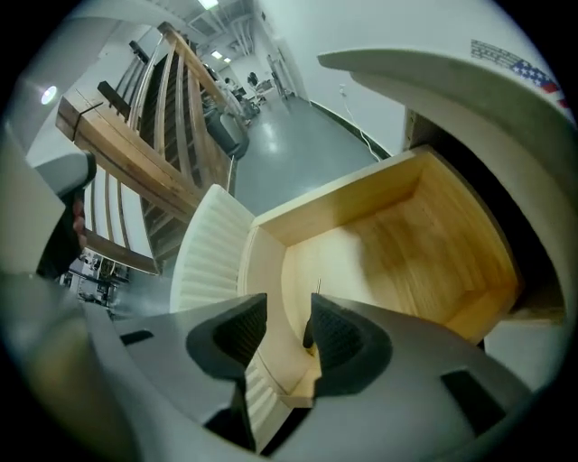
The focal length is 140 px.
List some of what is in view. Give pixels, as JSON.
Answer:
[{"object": "screwdriver", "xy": [316, 291]}]

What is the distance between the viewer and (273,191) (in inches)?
45.34

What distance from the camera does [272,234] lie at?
215 mm

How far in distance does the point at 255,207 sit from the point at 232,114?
4.900 ft

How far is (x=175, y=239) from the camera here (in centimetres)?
114.4

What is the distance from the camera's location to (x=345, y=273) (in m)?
0.203

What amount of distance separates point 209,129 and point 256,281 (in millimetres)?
1799

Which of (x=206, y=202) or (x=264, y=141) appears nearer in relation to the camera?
(x=206, y=202)

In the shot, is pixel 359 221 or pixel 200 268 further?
pixel 359 221

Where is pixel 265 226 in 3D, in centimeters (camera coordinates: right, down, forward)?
(-3.3, -0.3, 19.5)

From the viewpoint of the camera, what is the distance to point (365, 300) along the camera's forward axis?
17.4 centimetres

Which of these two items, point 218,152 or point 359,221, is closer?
point 359,221

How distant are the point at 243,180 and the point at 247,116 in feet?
6.822

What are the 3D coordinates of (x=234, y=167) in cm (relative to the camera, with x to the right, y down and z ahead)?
(-66.1, -75.0, 150.6)

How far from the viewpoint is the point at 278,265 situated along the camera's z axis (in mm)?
244

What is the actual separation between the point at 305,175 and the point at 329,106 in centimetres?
105.1

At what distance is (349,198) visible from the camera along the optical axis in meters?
0.176

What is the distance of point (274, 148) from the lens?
147.8 cm
